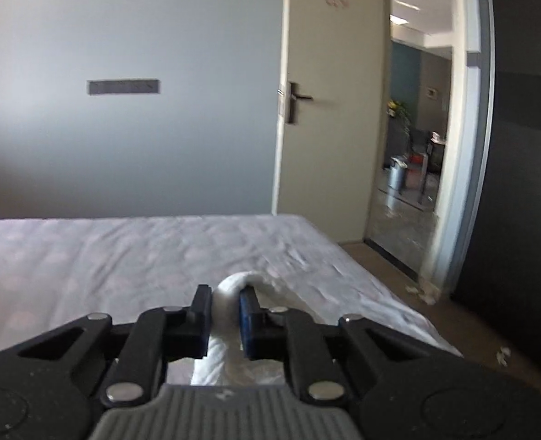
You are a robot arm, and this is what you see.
(1) Measure the straight-line distance from the spot at pixel [112, 177] to the spot at pixel [487, 352]. Answer in m.
Solution: ~2.22 metres.
(2) I need to know if the spot at pixel [248, 249] is closer than 2.1 metres to the camera. True or false?
Solution: True.
(3) For this image, is the camera closer to the spot at pixel [487, 352] or not, when compared with the spot at pixel [29, 56]? True or false?
Solution: True.
(4) How far would I have to move to get from the spot at pixel [511, 121] to the spot at pixel [352, 35] in a straight line? Answer in m.
Solution: ~1.15 metres.
(5) How far away does the spot at pixel [112, 177] sit from the point where this was shot? Answer in m.
Solution: ~1.87 metres.
